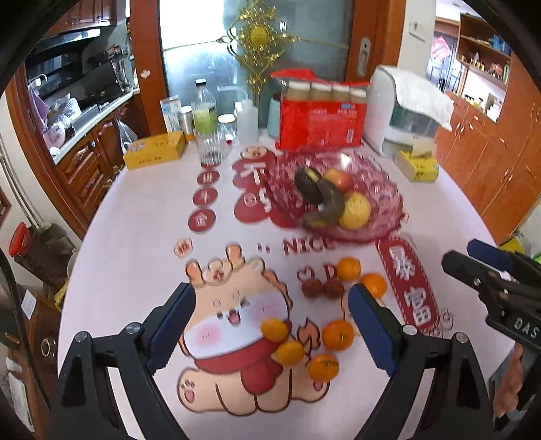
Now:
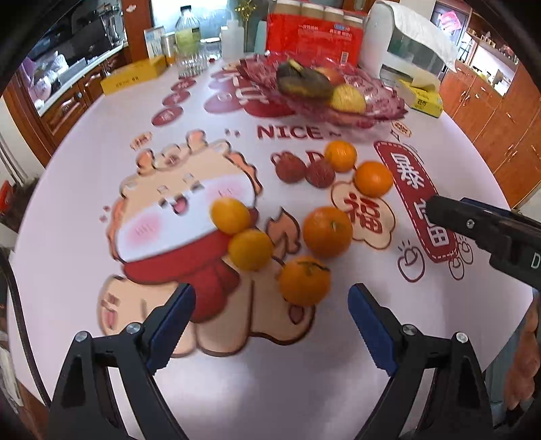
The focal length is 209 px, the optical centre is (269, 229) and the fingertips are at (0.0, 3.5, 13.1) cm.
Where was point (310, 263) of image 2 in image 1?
[327, 361]
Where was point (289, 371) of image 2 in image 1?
[314, 417]
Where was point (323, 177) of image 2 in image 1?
[335, 294]
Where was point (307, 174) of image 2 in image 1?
[324, 291]
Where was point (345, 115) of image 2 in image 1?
[354, 232]
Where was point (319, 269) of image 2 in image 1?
[332, 364]
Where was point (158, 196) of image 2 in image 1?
[214, 308]
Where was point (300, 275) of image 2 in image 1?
[321, 368]
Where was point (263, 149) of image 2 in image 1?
[290, 265]
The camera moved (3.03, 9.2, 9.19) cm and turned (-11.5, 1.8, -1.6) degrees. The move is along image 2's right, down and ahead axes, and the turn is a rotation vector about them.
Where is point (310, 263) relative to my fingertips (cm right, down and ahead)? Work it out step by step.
Match in image 1: (327, 361)
Lens distortion: too large to triangulate
Estimated depth ≈ 14.6 cm
Right of the camera = (x − centre x) × depth ÷ focal length = (310 − 269) × 14.6 ÷ 209 = 2.9 cm
Down from the camera = (y − centre y) × depth ÷ focal length = (263 − 229) × 14.6 ÷ 209 = 2.4 cm
From the fingertips = (right, down, depth) − fingertips = (2.9, 2.4, 14.6) − (0.0, 3.5, 13.1) = (2.9, -1.1, 1.5) cm
Between the fingers? no
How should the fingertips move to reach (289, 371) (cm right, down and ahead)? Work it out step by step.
Match in image 1: (314, 417)
Lens distortion: too large to triangulate
Estimated depth ≈ 13.9 cm
Right of the camera ≈ 1.6 cm
Down from the camera ≈ 11.4 cm
From the fingertips = (right, down, depth) − fingertips = (1.6, 11.4, 13.9) − (0.0, 3.5, 13.1) = (1.6, 7.9, 0.8) cm
Between the fingers? no
